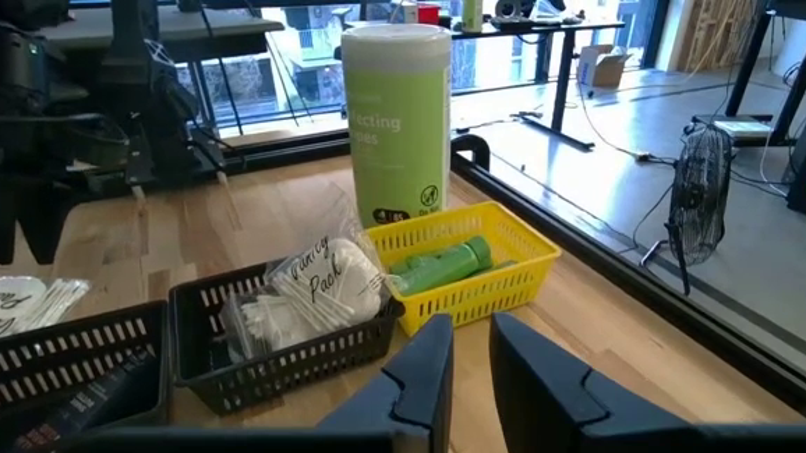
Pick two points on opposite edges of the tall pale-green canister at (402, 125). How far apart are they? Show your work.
Real size ≈ 10.0 cm
Edges: (349, 125), (449, 125)
Size in the image = 449 − 349 = 100 px
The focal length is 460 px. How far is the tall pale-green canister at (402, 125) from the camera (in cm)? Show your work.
Depth = focal length × real size / size in the image = 460 × 10.0 / 100 = 46.0 cm
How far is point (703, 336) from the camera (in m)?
0.37
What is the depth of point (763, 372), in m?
0.34
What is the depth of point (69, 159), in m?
0.44
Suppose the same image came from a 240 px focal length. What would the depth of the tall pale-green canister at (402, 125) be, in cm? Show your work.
Depth = focal length × real size / size in the image = 240 × 10.0 / 100 = 24.0 cm
